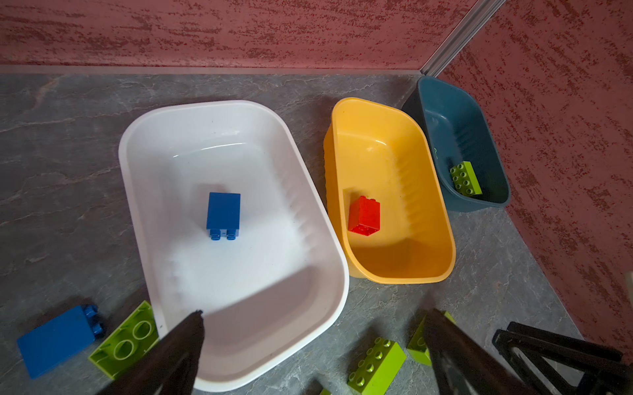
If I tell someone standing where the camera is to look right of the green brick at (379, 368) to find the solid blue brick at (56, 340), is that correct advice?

no

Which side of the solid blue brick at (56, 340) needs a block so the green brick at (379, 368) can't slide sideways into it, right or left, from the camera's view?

right

